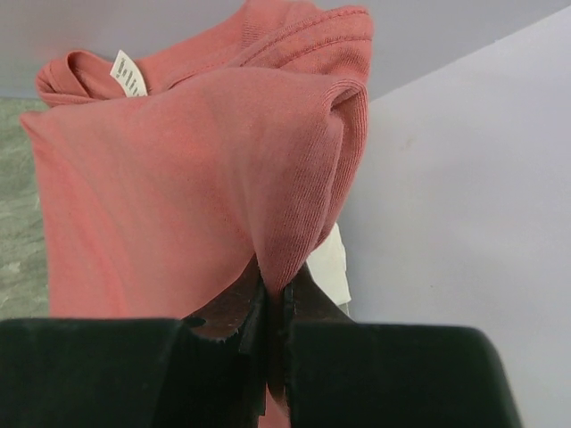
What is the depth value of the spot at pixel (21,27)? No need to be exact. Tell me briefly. 7 in.
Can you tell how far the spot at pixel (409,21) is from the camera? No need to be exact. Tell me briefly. Estimated at 10 in.
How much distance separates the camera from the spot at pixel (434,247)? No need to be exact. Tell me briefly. Roughly 14 in.
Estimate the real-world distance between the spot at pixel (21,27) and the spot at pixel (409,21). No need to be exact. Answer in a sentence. The distance is about 9 in.
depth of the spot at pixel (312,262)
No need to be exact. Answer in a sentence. The camera is 16 in from the spot at pixel (312,262).
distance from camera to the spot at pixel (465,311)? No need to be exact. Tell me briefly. 14 in, roughly.
